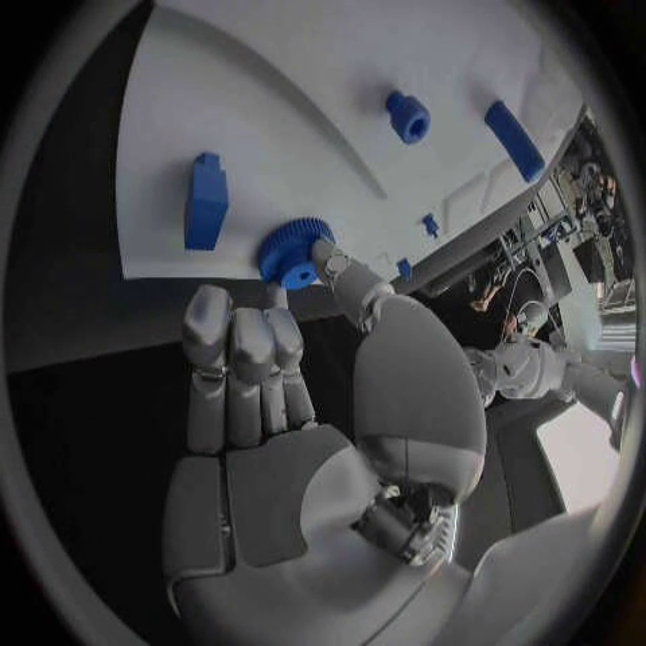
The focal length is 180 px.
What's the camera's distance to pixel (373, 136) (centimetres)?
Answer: 6.6 centimetres.
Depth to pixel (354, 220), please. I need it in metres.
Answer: 0.134 metres.
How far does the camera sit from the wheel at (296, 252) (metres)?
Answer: 0.119 metres.
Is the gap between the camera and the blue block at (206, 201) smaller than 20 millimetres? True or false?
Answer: False.
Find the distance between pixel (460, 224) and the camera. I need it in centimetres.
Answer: 19.4 centimetres.
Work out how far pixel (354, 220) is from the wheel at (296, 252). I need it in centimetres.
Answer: 5.3 centimetres.
